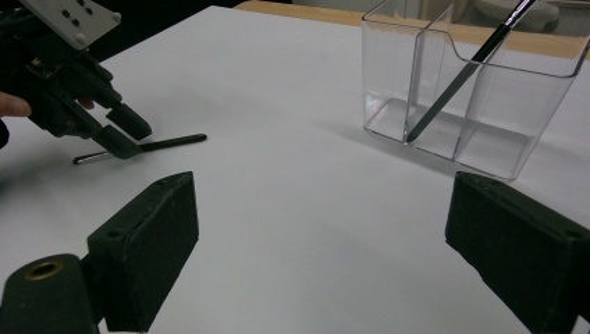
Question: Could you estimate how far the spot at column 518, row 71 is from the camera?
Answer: 0.165 m

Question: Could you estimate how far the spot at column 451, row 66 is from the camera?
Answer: 0.188 m

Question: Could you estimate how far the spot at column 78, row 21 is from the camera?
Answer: 0.226 m

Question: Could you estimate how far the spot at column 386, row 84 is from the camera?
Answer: 0.233 m

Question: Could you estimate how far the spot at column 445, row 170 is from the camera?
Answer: 0.235 m

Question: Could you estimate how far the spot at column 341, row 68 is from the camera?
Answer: 0.365 m

